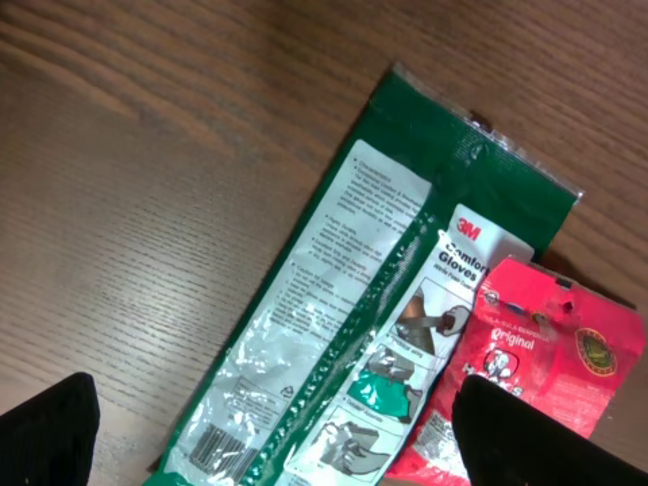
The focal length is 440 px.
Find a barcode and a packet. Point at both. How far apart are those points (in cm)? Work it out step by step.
Barcode: at (220, 456), depth ≈ 27.9 cm
Packet: at (429, 201), depth ≈ 25.0 cm
Difference in the image plane ≈ 20.2 cm
Depth difference = 27.9 − 25.0 = 2.9 cm
Total distance = √(difference in the image plane² + depth difference²) = √(20.2² + 2.9²) = 20.4 cm
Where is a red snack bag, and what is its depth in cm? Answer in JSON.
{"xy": [554, 339], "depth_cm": 25.0}
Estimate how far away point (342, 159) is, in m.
0.246
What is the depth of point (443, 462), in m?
0.271
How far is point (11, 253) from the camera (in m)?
0.259
